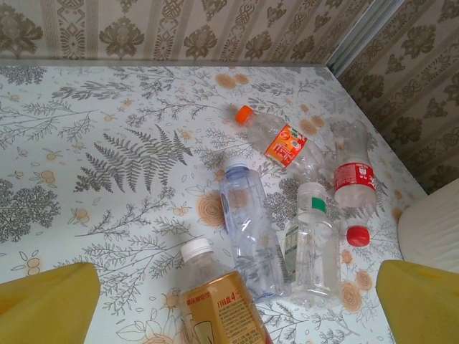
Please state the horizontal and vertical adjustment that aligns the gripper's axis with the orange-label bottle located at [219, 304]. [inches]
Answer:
Left by 0.5 in, down by 5.5 in
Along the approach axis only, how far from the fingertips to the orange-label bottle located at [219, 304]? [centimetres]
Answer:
Approx. 9.9 cm
